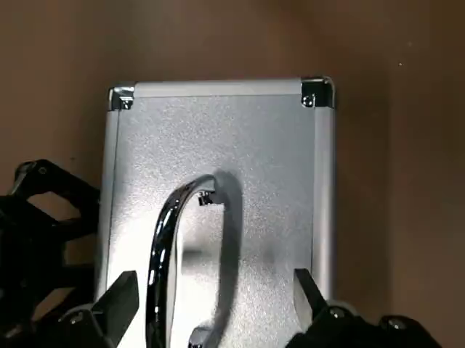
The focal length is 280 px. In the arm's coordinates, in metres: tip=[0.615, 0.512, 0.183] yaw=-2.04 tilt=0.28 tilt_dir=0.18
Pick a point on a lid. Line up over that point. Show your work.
Lid: pixel (219, 204)
Spot straight below the gripper: (224, 266)
Gap right in the image ≈ -0.004 m
Gap up in the image ≈ 0.038 m
Image right, in the arm's axes = (cos(yaw), sin(yaw)) = (cos(-2.04), sin(-2.04)) = (-0.452, -0.892)
Image up, in the arm's axes = (-sin(yaw), cos(yaw)) = (0.892, -0.452)
Move = gap right × image right + gap up × image up = -0.004 × (-0.452, -0.892) + 0.038 × (0.892, -0.452) = (0.036, -0.014) m
Target = tip + move = (0.615, 0.512) + (0.036, -0.014) = (0.651, 0.498) m
Length of the move = √(0.036² + (-0.014)²) = 0.039 m
Lined up already (within 0.02 m)? 0.039 ≥ 0.02, so no
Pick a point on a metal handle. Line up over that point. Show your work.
Metal handle: pixel (167, 254)
Spot straight below the gripper: (224, 266)
Gap right in the image ≈ -0.018 m
Gap up in the image ≈ 0.016 m
Image right, in the arm's axes = (cos(yaw), sin(yaw)) = (cos(-2.04), sin(-2.04)) = (-0.452, -0.892)
Image up, in the arm's axes = (-sin(yaw), cos(yaw)) = (0.892, -0.452)
Move = gap right × image right + gap up × image up = -0.018 × (-0.452, -0.892) + 0.016 × (0.892, -0.452) = (0.022, 0.009) m
Target = tip + move = (0.615, 0.512) + (0.022, 0.009) = (0.637, 0.521) m
Length of the move = √(0.022² + 0.009²) = 0.024 m
Lined up already (within 0.02 m)? 0.024 ≥ 0.02, so no
